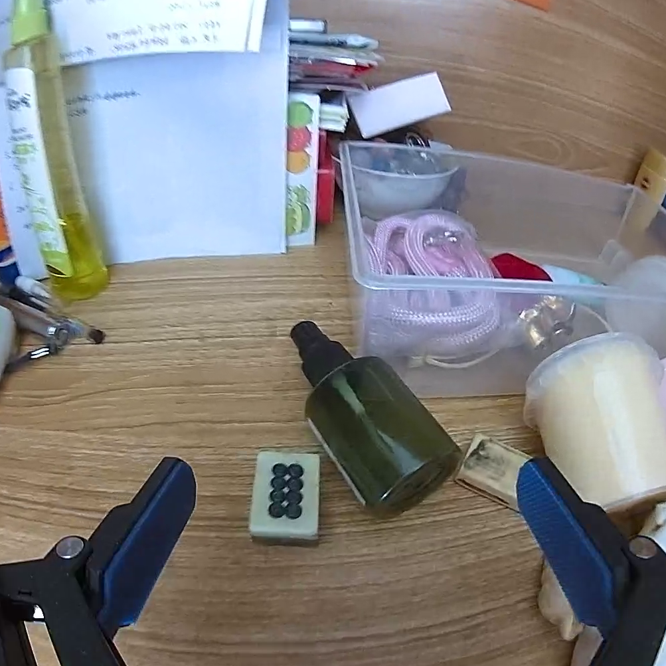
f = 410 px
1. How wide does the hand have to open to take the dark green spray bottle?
Roughly 38 millimetres
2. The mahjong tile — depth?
Roughly 139 millimetres
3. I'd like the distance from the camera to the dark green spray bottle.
Roughly 138 millimetres
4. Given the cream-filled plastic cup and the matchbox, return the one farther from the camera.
The matchbox
